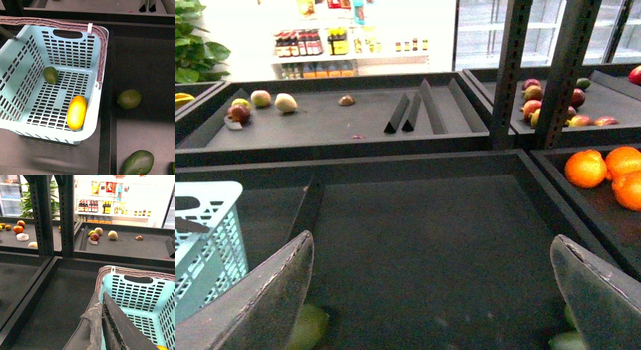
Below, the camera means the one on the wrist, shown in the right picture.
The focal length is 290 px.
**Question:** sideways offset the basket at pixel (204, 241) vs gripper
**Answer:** left 27.8 cm

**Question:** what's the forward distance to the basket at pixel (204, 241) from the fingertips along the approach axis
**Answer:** approximately 21.0 cm

